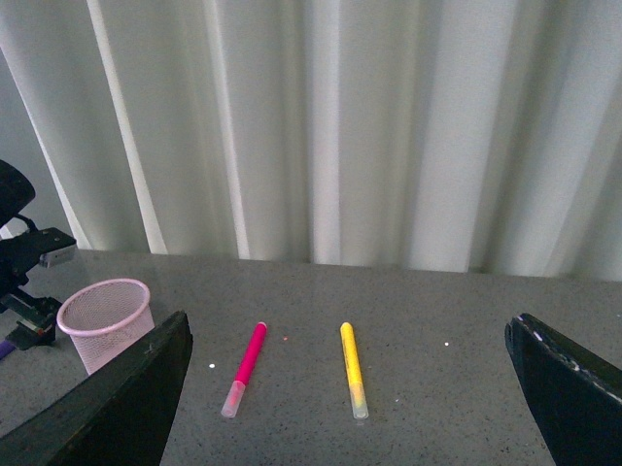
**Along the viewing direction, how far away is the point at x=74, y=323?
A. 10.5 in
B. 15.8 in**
B.

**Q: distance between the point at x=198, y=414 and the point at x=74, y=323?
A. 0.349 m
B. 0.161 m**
B.

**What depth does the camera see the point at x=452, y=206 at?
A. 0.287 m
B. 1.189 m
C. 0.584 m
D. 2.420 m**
C.

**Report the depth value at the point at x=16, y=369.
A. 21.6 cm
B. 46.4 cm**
B.

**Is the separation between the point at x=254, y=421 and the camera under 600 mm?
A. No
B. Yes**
B.

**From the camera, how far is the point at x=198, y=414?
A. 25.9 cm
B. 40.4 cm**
B.

